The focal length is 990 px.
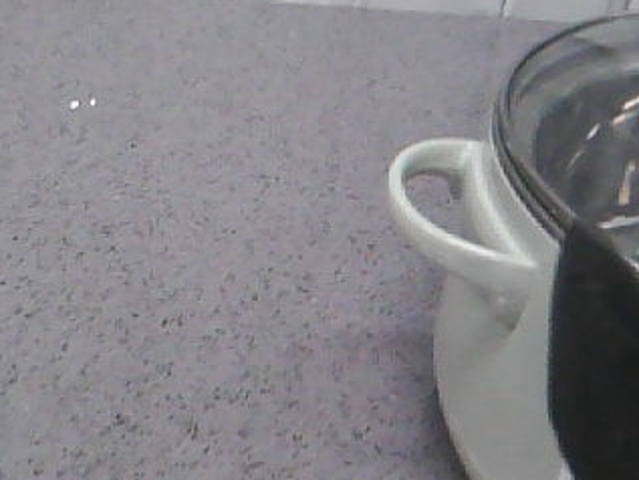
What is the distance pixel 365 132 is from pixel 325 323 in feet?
0.599

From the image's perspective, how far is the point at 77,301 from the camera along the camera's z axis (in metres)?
0.460

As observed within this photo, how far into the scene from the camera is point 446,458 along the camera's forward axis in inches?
16.01

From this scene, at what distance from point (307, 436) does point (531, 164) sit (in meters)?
0.150

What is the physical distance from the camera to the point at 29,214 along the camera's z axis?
1.677 ft

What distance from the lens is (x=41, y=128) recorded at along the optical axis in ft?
1.909

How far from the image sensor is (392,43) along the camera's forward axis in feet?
2.360

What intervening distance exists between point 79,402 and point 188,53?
332 millimetres

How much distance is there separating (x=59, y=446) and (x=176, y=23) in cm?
40.4

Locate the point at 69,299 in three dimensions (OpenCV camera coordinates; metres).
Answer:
(-0.115, 0.027, 0.461)

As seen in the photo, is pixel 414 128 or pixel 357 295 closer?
pixel 357 295

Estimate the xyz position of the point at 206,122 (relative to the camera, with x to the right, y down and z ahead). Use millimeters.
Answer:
(-70, -72, 605)

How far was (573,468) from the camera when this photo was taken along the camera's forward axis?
0.111 metres

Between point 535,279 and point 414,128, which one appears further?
point 414,128

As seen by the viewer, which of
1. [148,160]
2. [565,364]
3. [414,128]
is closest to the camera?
[565,364]

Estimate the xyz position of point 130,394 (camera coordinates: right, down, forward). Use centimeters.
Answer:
(-7.8, 6.3, 41.8)

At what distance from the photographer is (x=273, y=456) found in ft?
1.308

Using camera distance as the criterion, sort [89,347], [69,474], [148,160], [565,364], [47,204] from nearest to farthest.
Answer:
[565,364]
[69,474]
[89,347]
[47,204]
[148,160]

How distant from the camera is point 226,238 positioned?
1.669 feet

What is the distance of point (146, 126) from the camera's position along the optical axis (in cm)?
59.4

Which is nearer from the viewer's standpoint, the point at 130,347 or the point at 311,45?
the point at 130,347

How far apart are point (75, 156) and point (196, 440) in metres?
0.222
